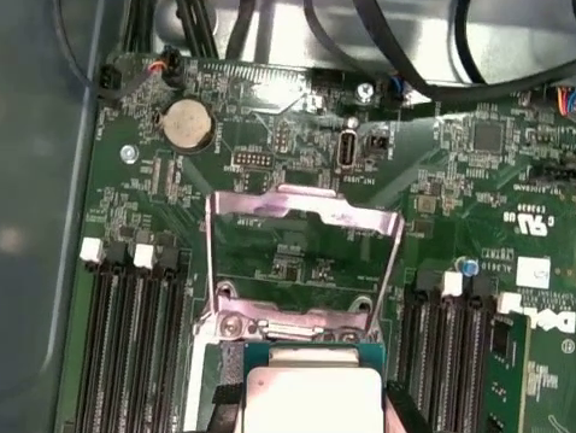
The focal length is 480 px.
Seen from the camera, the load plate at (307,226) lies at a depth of 0.194 m.
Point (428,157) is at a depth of 0.195 m.
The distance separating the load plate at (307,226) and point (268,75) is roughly 0.065 m.
